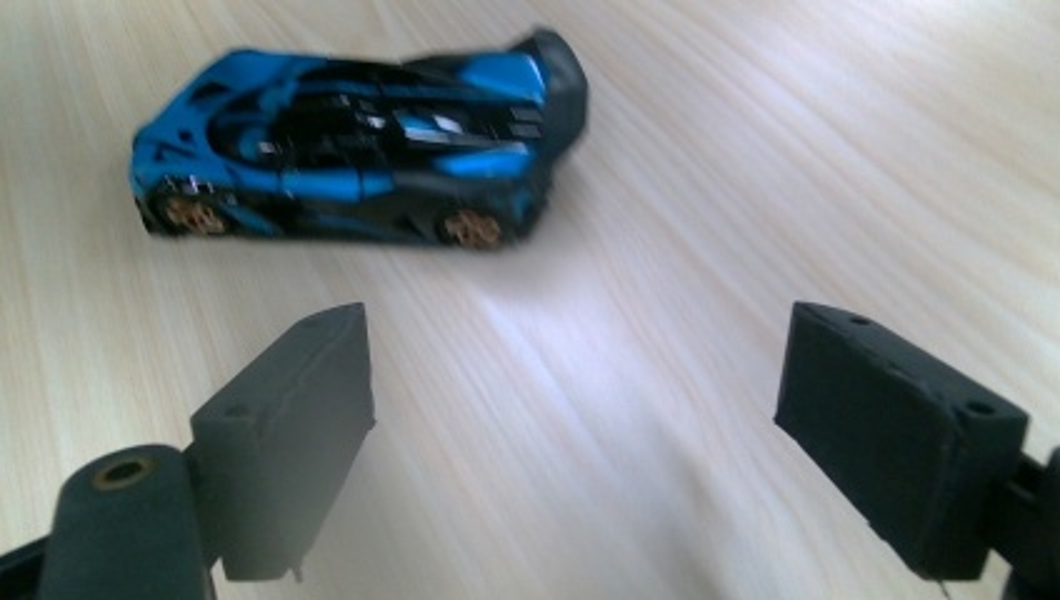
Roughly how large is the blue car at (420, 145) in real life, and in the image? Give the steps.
Real size ≈ 13.9 cm
Edges: (130, 167), (582, 134)
Size in pixels = sqrt((582 - 130)^2 + (167 - 134)^2) = 453 px
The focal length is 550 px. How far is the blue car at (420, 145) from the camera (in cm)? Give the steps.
Distance from the camera = focal length * real size / size in pixels = 550 * 13.9 / 453 = 16.9 cm
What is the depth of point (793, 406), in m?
0.09
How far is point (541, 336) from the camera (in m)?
0.16
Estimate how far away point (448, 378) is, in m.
0.15
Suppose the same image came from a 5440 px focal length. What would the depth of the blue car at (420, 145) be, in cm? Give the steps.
Distance from the camera = focal length * real size / size in pixels = 5440 * 13.9 / 453 = 166.9 cm
